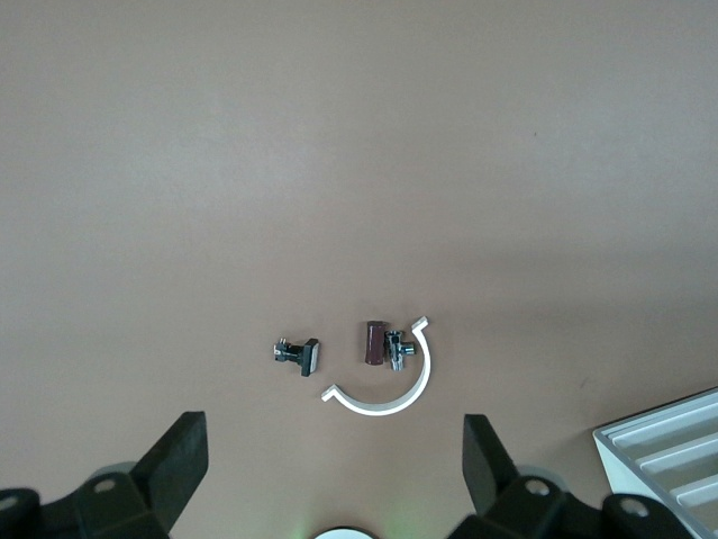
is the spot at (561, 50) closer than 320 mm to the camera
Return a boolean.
false
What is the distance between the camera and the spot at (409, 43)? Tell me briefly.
About 597 mm.
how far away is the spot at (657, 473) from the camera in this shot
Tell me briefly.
It's 592 mm away.
